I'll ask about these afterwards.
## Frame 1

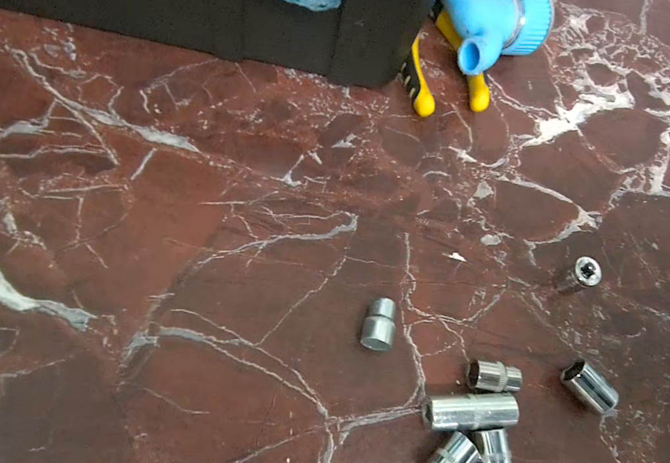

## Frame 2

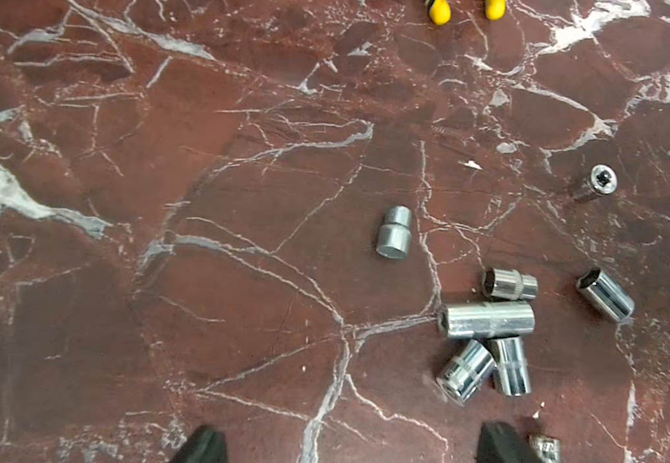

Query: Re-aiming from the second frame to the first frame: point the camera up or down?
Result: Up
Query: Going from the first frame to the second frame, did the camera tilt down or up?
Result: Down
